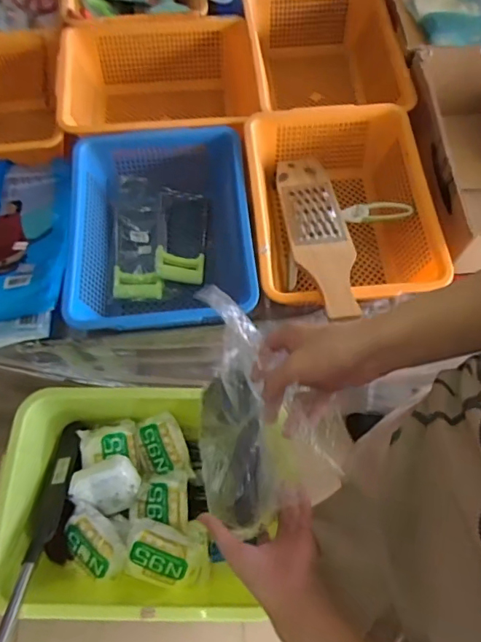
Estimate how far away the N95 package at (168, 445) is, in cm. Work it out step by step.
Edge pixels: (164, 412), (164, 474)
Physical size ≈ 12.4 cm
Size in the image = 474 − 412 = 62 px
Focal length ≈ 480 px
Distance from the camera = focal length × physical size / size in the image = 480 × 12.4 / 62 = 96.0 cm
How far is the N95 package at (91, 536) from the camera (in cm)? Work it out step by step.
Edge pixels: (92, 507), (93, 578)
Physical size ≈ 13.0 cm
Size in the image = √((93 − 92)² + (578 − 507)²) = 71 px
Distance from the camera = focal length × physical size / size in the image = 480 × 13.0 / 71 = 87.9 cm
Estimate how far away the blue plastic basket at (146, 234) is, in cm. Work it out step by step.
Edge pixels: (162, 129), (162, 328)
Physical size ≈ 33.9 cm
Size in the image = 328 − 129 = 199 px
Distance from the camera = focal length × physical size / size in the image = 480 × 33.9 / 199 = 81.8 cm
